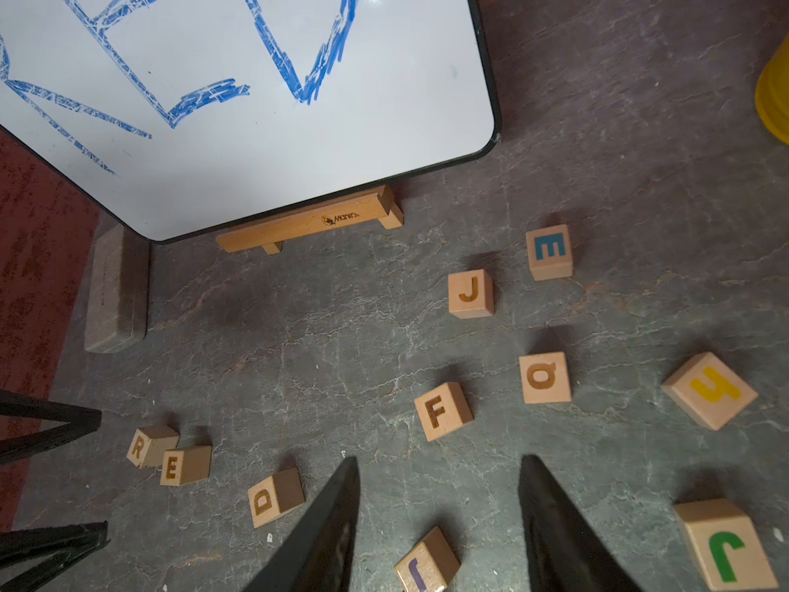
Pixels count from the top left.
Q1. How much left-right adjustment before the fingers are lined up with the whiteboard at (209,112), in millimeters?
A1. It comes to 176 millimeters to the left.

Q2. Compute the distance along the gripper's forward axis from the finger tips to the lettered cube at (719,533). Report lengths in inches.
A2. 1.6 inches forward.

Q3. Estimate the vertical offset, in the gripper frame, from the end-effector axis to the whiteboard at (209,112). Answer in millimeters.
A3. The gripper's vertical error to the whiteboard at (209,112), expressed in its own frame, is 88 millimeters up.

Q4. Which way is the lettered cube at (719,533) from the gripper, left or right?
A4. For the lettered cube at (719,533), it's right.

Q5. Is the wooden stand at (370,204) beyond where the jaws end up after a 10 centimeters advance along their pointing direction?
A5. yes

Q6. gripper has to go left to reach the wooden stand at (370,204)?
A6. yes

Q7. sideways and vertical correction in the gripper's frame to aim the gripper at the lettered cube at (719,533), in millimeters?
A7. Go 146 millimeters to the right and 94 millimeters down.

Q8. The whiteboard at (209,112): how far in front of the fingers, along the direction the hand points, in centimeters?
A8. Close to 22.0 centimeters.

